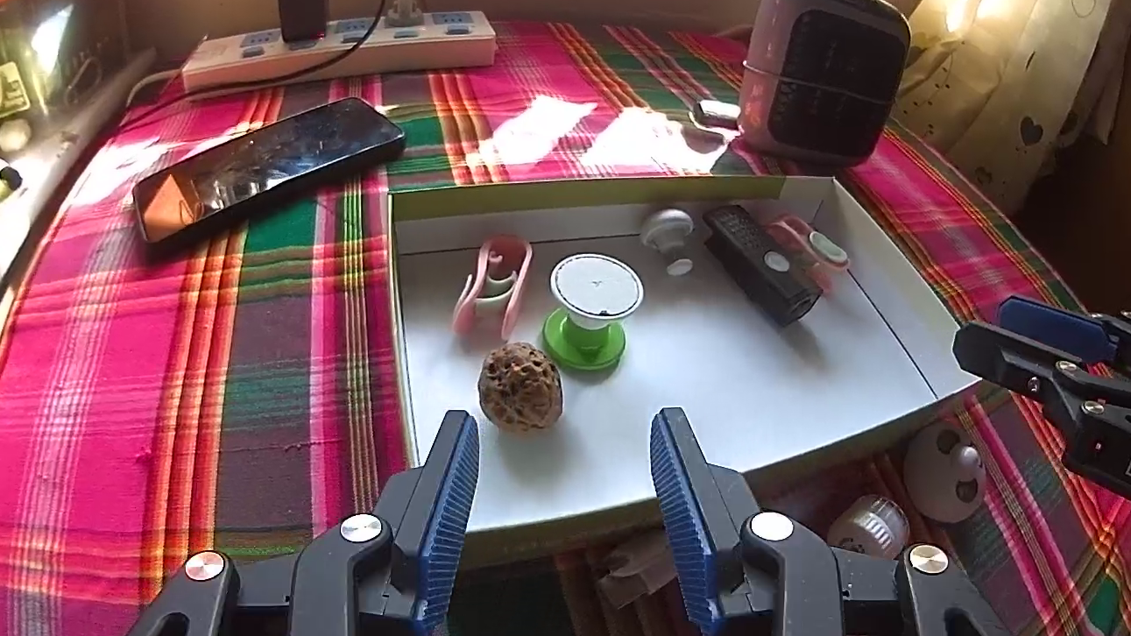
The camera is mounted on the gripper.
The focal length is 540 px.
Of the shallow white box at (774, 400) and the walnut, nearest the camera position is the walnut.
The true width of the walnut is 3 centimetres.
